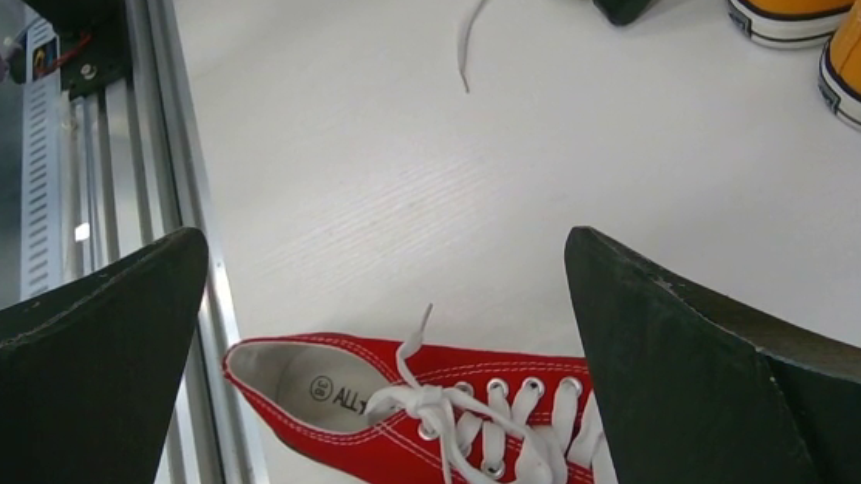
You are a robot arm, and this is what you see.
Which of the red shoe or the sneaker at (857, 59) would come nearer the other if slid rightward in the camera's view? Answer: the red shoe
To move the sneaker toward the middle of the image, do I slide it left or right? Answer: left
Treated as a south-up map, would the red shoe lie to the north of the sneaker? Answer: yes
